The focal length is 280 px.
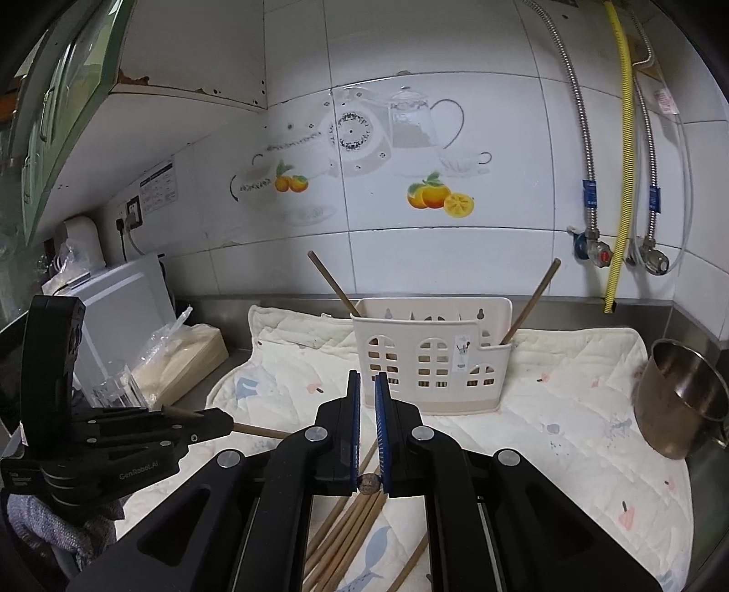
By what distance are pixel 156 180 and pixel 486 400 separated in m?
0.833

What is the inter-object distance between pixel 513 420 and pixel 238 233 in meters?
0.573

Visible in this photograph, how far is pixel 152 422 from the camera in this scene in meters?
0.147

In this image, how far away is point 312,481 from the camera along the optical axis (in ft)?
0.216

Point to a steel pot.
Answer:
(679,400)

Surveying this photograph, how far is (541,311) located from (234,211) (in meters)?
0.580

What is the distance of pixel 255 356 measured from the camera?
512 mm

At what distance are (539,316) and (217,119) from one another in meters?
0.642

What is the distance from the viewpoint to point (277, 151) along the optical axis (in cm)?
41.4

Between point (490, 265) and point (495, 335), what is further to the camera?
point (490, 265)

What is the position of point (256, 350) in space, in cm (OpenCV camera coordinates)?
(-21.0, 8.1, 52.1)

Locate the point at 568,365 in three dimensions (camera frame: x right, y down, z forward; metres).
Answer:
(0.340, 0.092, 0.368)

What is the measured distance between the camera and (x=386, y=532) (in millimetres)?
209

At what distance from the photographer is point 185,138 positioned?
15.60 inches

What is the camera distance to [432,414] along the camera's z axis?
35.2 centimetres

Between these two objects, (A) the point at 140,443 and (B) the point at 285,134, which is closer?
(A) the point at 140,443

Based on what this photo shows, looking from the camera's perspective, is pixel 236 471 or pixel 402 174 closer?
pixel 236 471

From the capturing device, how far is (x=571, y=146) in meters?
0.282
